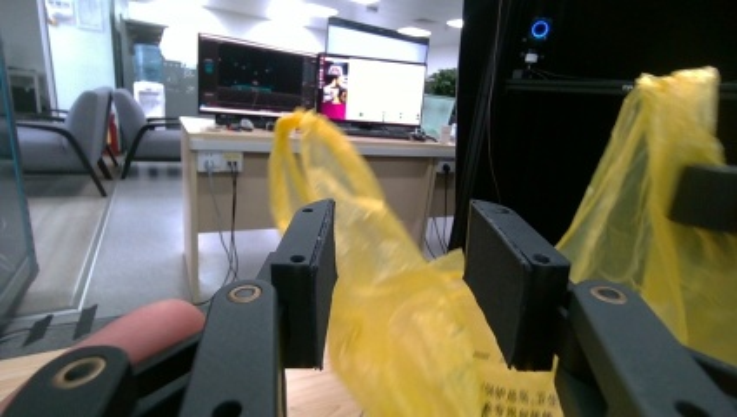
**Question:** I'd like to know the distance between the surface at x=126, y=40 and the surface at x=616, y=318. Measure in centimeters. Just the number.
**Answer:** 503.9

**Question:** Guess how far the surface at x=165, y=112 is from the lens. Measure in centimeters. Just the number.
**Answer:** 415.5

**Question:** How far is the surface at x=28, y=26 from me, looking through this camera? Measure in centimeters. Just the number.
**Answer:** 356.1

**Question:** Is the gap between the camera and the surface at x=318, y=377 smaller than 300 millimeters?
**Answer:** no

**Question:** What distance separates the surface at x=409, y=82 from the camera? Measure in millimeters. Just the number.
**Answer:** 2088

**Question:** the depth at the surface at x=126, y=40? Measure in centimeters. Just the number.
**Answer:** 398.0

